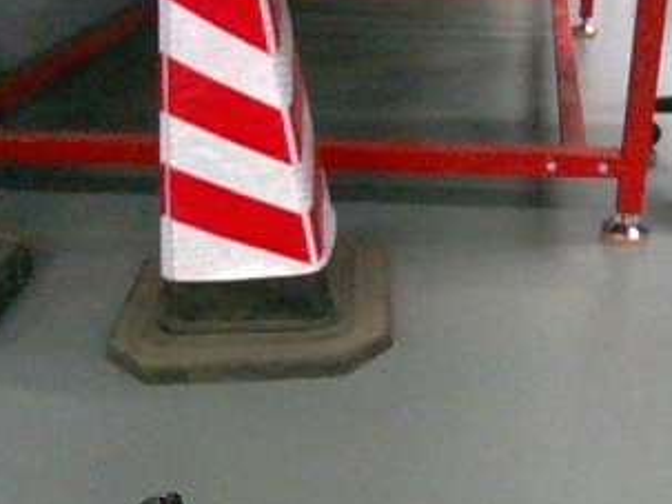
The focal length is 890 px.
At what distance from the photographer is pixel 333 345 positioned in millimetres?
1153

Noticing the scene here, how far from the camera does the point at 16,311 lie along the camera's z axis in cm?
135.3

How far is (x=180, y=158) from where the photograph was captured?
3.686 ft

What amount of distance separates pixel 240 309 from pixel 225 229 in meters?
0.111

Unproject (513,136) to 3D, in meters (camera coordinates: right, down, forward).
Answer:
(0.378, -0.242, 1.879)

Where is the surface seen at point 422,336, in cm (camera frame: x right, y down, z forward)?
(12.0, 11.7, 121.0)

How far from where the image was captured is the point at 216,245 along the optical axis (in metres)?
1.155

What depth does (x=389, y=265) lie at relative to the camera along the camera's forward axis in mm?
1337

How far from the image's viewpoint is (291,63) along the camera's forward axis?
3.769ft

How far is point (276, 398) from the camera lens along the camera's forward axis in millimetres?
1107

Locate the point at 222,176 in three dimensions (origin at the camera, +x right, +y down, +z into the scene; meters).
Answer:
(-0.133, -0.089, 1.127)

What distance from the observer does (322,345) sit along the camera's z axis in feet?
3.785

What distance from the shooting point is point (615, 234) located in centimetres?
142.2
